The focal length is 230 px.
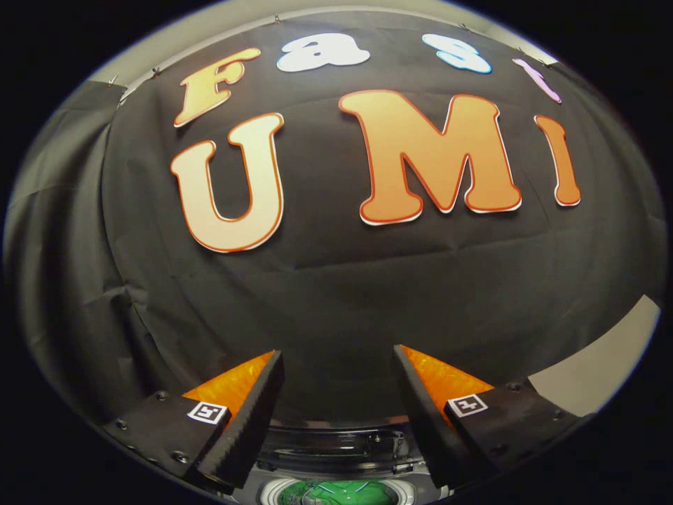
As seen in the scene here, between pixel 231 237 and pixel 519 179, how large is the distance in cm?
65.5

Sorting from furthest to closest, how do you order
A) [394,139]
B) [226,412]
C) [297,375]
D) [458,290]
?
[297,375], [458,290], [394,139], [226,412]

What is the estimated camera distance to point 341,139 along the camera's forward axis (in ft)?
1.286

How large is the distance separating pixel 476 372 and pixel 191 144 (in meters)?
1.057

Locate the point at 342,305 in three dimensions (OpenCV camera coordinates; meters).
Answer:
(0.013, 0.129, 0.476)

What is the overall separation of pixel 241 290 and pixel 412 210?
424mm

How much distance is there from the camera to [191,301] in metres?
0.550

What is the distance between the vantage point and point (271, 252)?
46.4cm

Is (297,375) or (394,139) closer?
(394,139)

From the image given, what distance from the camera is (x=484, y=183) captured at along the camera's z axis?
14.58 inches

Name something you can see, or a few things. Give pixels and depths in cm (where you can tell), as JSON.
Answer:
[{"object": "black cloth wall", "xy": [336, 280], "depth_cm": 46.1}, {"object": "green garment", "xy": [336, 493]}, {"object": "washing machine", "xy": [336, 452]}]

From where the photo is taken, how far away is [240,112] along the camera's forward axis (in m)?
0.417

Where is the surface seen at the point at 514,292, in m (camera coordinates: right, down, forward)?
(0.430, 0.105, 0.423)

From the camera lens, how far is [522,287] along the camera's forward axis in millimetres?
417

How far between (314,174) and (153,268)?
1.760 ft

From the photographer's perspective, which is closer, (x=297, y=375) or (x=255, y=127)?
(x=255, y=127)

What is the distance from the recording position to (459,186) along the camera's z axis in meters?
0.378

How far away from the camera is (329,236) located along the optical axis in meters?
0.438
